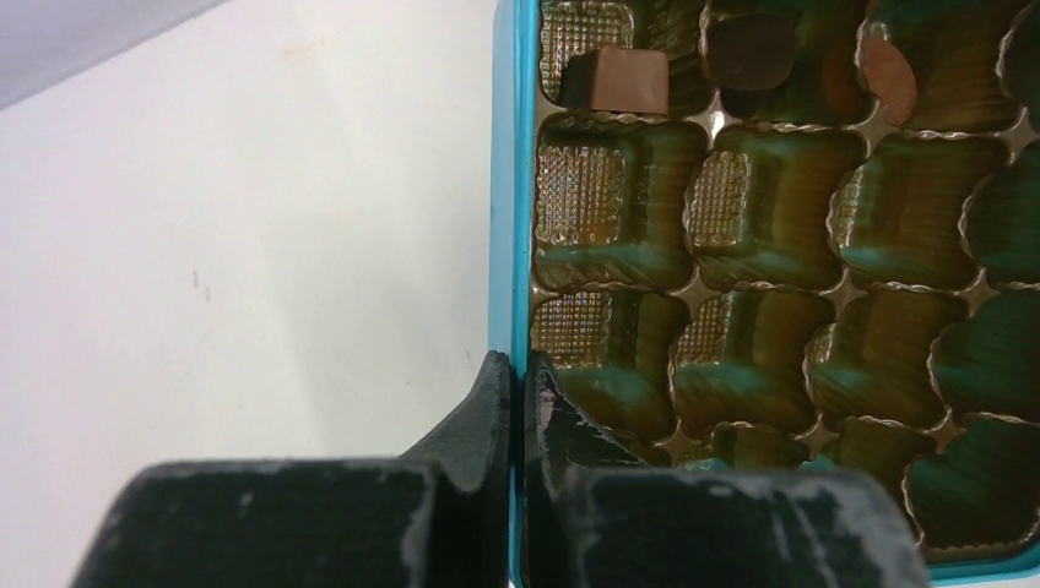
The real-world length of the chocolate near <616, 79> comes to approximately 3 centimeters.
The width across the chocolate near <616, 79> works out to 2 centimeters.
